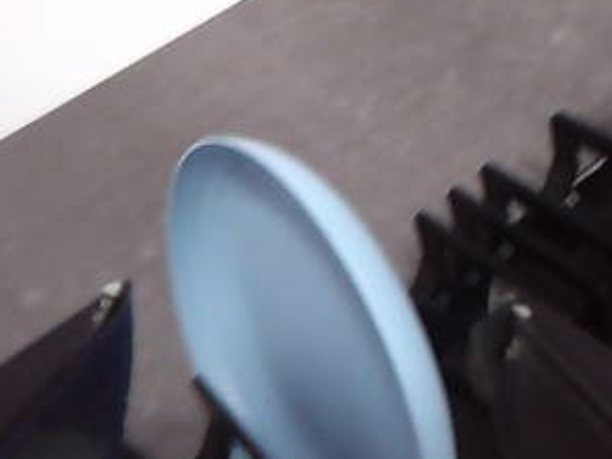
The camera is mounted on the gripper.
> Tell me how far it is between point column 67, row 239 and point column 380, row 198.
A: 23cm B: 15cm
A
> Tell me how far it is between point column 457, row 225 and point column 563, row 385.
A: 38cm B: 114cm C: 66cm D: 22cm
A
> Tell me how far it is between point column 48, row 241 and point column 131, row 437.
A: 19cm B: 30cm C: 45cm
A
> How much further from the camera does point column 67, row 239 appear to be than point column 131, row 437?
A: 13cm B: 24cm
A
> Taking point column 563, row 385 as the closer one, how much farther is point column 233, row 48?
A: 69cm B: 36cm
A
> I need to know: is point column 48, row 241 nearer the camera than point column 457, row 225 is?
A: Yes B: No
B
